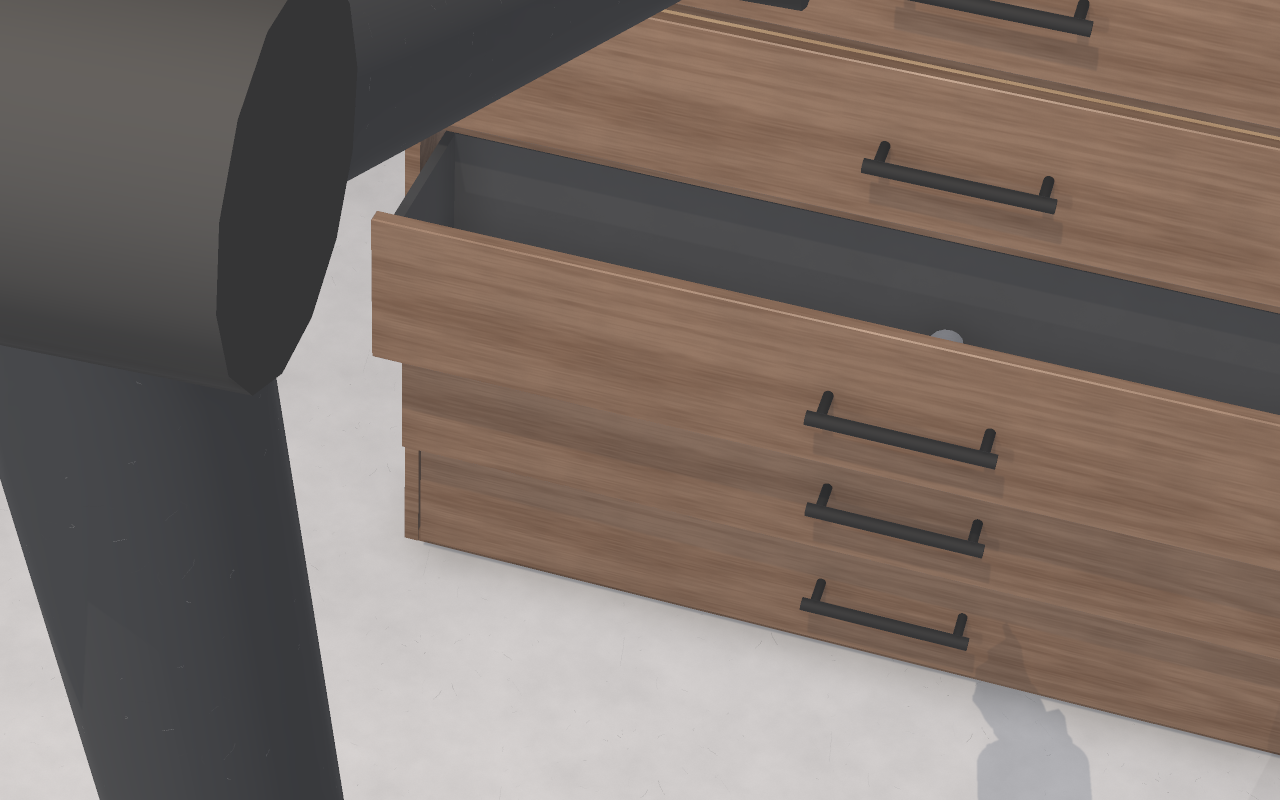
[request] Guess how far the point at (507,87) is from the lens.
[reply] It's roughly 51.0 centimetres from the lens.
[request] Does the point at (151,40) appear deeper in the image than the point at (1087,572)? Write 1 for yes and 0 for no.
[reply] 0
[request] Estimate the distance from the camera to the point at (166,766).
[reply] About 44.8 centimetres from the camera.
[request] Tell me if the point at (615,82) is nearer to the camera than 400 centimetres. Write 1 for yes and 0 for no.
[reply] 1
